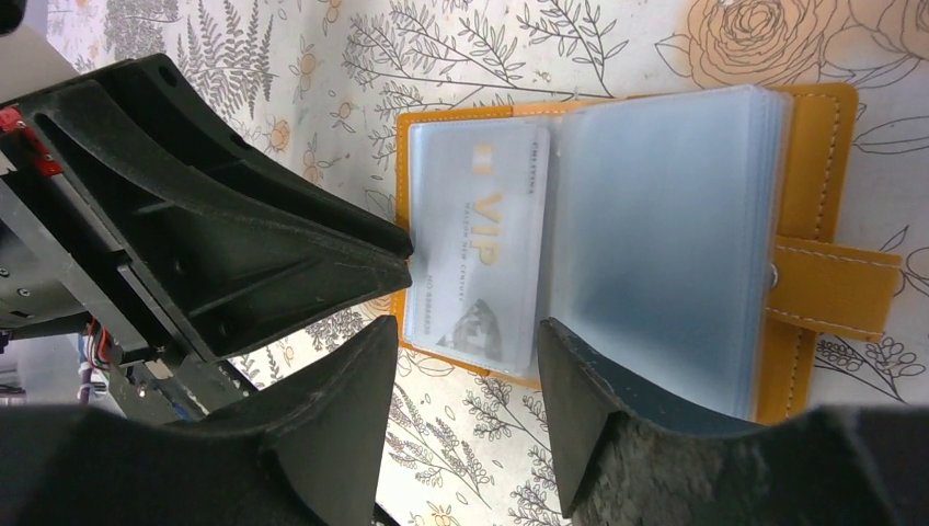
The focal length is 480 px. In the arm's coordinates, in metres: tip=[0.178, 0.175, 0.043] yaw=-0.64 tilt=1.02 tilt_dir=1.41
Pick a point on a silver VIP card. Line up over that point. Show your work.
Silver VIP card: at (479, 159)
Spot straight below the gripper: (517, 317)
Offset right in the image ~ -0.015 m
Offset up in the image ~ 0.059 m
Image right, in the arm's axes = (cos(yaw), sin(yaw)) = (cos(-0.64), sin(-0.64)) = (0.802, -0.597)
Image up, in the arm's axes = (-sin(yaw), cos(yaw)) = (0.597, 0.802)
Move = offset right * image right + offset up * image up = -0.015 * (0.802, -0.597) + 0.059 * (0.597, 0.802) = (0.023, 0.056) m
New position = tip + move = (0.178, 0.175) + (0.023, 0.056) = (0.201, 0.231) m
Length of the move = sqrt(0.023**2 + 0.056**2) = 0.061 m
Lined up already (within 0.02 m)? 0.061 >= 0.02, so no
